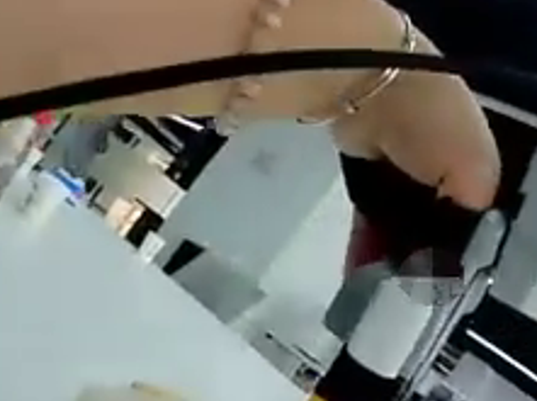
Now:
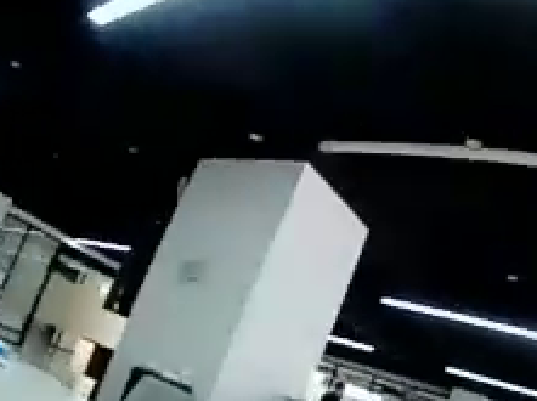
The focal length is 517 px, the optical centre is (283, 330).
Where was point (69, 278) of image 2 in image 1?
[122, 139]
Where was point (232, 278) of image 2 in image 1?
[303, 180]
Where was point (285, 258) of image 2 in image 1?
hidden
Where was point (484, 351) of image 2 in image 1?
[514, 326]
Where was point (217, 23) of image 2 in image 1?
out of view
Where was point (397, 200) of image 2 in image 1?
hidden
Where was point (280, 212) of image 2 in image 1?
hidden
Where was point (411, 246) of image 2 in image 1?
hidden
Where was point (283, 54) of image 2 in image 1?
out of view
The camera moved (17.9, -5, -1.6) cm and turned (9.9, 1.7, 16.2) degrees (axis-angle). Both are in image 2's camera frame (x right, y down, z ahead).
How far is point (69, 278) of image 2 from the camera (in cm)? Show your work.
Same point in image 1: (122, 139)
Lens distortion: too large to triangulate
Depth ~ 519.6 cm
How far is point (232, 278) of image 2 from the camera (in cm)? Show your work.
Same point in image 1: (303, 180)
Lens distortion: small
With the camera's turn undone = (303, 180) rotated by (-9.9, -1.7, -16.2) degrees = (258, 274)
Disparity in x = 258 - 232 = 26 px
Pixels from centre = 258 - 283 = -25 px
Depth = (focal length * move right - pixels from centre * move ahead) / disparity = (517 * 17.9 - (-25) * (-1.6)) / 26 = (9254.3 - 40) / 26 = 9214.3 / 26 = 354.4 cm
